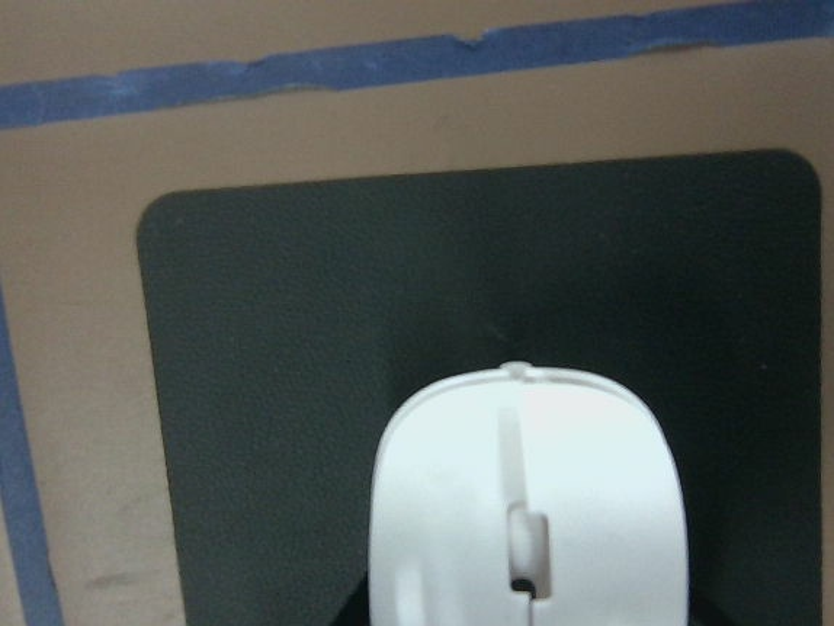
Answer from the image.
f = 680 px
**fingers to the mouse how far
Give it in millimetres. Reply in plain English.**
The mouse is located 45 millimeters from the end effector's fingertips.

